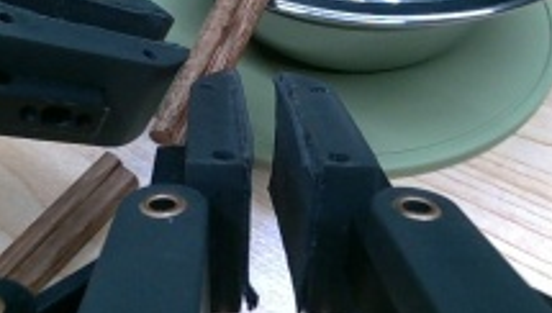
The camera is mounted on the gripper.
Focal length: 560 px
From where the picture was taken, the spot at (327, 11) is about 12.9 cm away.
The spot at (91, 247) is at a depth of 14.8 cm.
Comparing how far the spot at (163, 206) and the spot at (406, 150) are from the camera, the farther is the spot at (406, 150).
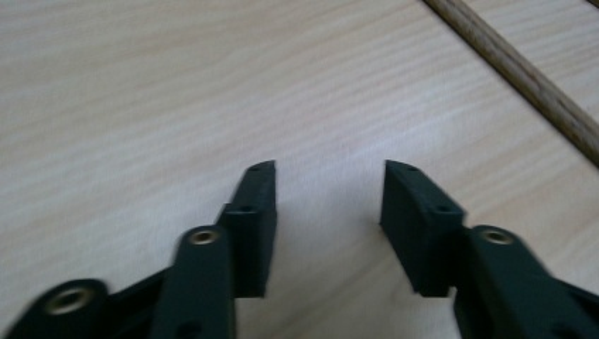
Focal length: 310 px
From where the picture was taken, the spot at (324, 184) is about 12.1 cm away.
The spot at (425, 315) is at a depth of 10.0 cm.
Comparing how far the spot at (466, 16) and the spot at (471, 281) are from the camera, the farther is the spot at (466, 16).
